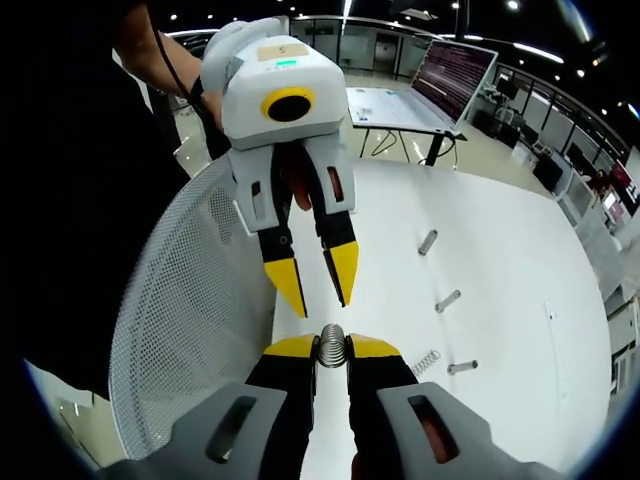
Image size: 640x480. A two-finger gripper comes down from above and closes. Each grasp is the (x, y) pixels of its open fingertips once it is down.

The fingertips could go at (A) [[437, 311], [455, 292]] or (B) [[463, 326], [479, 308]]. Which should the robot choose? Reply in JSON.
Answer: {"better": "A", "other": "misses"}

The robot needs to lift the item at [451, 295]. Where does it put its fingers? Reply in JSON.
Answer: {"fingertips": [[441, 315], [452, 289]]}

